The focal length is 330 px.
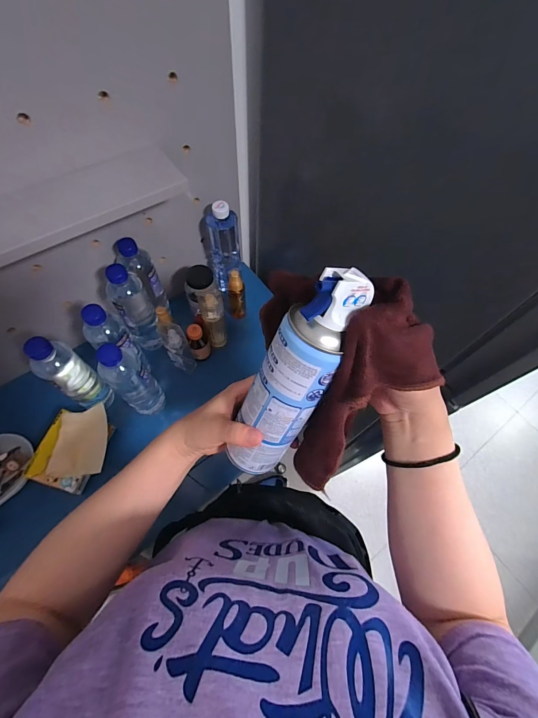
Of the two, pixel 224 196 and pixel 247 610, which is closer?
pixel 247 610

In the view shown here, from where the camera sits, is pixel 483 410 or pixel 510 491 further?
pixel 483 410

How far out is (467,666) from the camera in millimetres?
256

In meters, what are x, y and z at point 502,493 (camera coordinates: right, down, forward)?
(1.052, 0.599, 1.486)

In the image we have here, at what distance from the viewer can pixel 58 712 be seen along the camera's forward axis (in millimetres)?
184

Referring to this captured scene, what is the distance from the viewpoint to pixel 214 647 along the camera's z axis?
20.8 centimetres

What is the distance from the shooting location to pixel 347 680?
7.86 inches

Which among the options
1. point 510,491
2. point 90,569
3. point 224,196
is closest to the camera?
point 90,569

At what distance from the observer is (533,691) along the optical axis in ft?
0.754

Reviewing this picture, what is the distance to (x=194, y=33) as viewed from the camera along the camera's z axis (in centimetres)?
43.4

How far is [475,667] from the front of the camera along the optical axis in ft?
0.827

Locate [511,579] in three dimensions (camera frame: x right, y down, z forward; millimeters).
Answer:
(957, 862, 1319)

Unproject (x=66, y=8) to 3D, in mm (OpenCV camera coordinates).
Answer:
(-222, -385, 346)

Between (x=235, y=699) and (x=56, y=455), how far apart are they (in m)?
0.528

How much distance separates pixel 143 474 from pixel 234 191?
1.860 feet

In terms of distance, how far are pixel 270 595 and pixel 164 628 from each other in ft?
0.252

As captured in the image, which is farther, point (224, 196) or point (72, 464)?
point (224, 196)

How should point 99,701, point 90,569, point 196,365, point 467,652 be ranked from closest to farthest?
1. point 99,701
2. point 467,652
3. point 90,569
4. point 196,365

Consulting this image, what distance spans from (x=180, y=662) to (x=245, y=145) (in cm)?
73.7

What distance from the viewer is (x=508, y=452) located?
1.594 meters

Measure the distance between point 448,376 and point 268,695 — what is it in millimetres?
455

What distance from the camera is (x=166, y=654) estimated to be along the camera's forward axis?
20.4 cm

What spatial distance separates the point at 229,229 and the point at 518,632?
1739 mm
